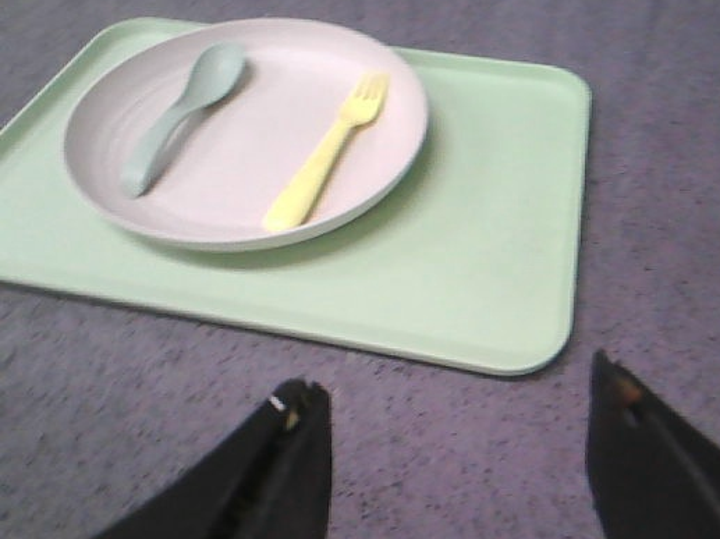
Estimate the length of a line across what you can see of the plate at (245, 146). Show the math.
Physical span ≈ 21.9 cm
Edges: (66, 134), (424, 134)
Span in pixels = 424 - 66 = 358 px
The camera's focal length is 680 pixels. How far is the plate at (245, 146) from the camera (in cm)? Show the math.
Distance from the camera = focal length * physical span / span in pixels = 680 * 21.9 / 358 = 41.6 cm
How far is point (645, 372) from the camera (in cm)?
34.7
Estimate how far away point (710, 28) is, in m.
0.56
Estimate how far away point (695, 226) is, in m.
0.41
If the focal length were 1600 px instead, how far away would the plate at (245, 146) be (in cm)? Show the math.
Distance from the camera = focal length * physical span / span in pixels = 1600 * 21.9 / 358 = 97.9 cm
